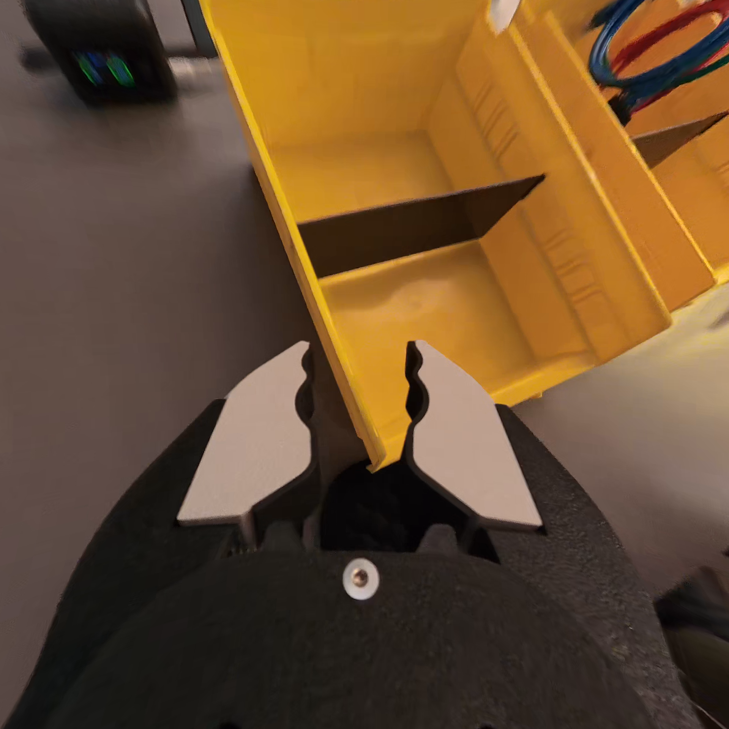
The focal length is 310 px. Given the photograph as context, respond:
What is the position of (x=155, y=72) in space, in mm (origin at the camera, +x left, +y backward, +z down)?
(168, -245, -234)

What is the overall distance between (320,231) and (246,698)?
19.4cm

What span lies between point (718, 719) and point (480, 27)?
1.957ft

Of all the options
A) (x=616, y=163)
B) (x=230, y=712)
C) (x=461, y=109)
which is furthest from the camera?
(x=461, y=109)

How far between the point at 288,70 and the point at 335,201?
0.298 feet

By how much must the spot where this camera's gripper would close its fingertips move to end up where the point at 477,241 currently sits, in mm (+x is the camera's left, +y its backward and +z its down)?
(-114, -160, -114)

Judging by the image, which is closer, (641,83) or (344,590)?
(344,590)

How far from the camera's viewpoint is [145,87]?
0.827ft

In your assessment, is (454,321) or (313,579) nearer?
(313,579)

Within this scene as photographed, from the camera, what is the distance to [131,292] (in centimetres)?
23.1

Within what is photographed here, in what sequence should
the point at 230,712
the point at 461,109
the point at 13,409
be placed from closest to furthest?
the point at 230,712 → the point at 13,409 → the point at 461,109

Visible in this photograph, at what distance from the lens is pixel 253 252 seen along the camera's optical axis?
25.7 centimetres

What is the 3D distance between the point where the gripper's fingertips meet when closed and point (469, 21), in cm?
28.6

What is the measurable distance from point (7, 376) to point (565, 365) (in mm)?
394

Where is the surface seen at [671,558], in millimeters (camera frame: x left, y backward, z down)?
(-270, -269, 171)

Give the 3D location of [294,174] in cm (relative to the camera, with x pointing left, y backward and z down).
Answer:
(6.3, -27.5, -17.0)

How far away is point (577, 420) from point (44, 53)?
0.559 metres

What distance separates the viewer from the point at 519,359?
0.285m

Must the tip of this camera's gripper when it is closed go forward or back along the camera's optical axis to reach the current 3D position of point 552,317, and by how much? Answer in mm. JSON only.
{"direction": "forward", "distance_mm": 117}

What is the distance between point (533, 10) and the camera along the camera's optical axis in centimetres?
26.3

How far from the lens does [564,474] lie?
72 millimetres

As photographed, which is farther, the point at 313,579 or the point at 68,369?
the point at 68,369

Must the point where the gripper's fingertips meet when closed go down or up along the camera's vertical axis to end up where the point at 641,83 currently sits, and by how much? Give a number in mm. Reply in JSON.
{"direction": "up", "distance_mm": 218}

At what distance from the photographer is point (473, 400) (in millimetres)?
94

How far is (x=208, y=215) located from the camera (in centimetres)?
25.6

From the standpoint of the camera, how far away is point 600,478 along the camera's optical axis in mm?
274

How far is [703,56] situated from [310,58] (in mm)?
291
